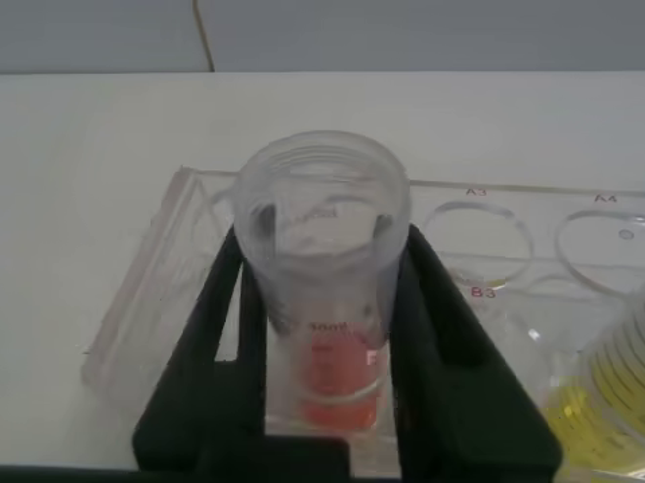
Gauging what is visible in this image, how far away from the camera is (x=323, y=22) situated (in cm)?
29.1

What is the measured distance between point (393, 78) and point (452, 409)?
0.912ft

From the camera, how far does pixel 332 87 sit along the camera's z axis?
0.307 metres

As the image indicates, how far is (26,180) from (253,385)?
27.6cm

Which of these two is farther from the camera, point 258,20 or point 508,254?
point 258,20

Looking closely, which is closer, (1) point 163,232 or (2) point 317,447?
(2) point 317,447

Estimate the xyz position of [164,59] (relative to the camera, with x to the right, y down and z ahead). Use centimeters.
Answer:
(-12.2, -14.1, 32.9)

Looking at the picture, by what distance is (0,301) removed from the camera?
0.698 ft

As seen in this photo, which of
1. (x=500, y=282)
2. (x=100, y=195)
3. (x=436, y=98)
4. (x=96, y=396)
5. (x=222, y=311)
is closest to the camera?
(x=222, y=311)

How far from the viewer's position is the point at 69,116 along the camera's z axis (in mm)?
313

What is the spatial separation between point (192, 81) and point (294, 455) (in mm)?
322

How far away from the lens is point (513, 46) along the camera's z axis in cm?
28.8

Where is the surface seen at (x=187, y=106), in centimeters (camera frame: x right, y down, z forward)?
(-9.7, -9.7, 30.7)

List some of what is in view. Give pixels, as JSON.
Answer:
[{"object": "clear rack", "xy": [149, 309]}]

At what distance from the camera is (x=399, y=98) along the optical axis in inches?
11.58

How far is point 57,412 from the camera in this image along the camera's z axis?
17.6 centimetres

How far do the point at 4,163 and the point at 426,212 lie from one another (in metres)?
0.282

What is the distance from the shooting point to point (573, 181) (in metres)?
0.239
